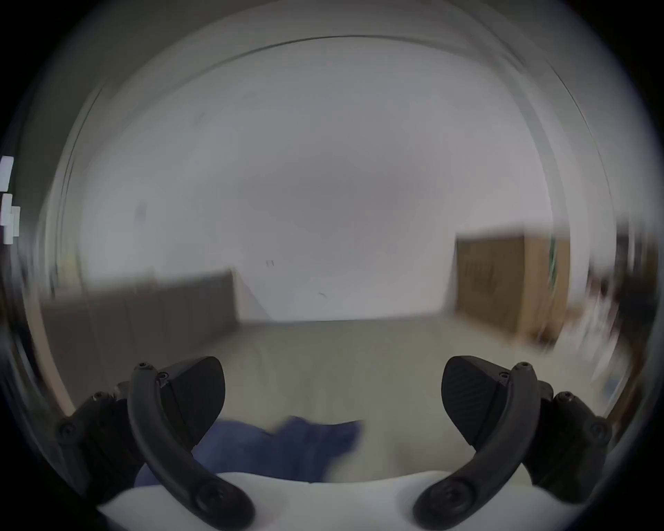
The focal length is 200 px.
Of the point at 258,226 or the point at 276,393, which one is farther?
the point at 258,226

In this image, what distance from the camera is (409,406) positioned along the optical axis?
42.8 cm

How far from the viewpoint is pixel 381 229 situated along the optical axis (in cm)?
119.3

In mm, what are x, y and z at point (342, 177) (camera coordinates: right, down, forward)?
(65, -565, 1163)

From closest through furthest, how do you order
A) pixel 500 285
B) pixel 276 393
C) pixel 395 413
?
pixel 395 413, pixel 276 393, pixel 500 285

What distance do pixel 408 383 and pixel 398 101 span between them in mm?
1719

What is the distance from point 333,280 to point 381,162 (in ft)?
2.715

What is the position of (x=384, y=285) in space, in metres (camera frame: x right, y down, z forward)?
(0.333, 0.119, 1.227)

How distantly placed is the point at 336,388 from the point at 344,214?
96.1 cm

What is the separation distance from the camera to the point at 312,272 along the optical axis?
123.0 cm

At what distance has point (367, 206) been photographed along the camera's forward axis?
118.0 centimetres

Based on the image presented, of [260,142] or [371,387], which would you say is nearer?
[371,387]

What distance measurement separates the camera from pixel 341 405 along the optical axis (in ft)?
1.453

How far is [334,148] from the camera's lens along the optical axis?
44.94 inches

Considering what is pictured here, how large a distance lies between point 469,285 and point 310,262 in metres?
1.010

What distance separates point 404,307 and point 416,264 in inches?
11.61

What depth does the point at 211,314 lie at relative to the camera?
0.947 meters

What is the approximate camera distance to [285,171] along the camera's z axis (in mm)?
1166

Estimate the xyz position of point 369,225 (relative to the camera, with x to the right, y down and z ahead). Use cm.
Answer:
(23.3, -25.6, 119.2)

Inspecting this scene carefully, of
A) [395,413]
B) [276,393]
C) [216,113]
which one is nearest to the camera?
[395,413]

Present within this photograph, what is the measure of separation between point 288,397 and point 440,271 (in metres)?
1.181

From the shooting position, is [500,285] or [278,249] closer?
[500,285]

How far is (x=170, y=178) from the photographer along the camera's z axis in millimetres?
1171
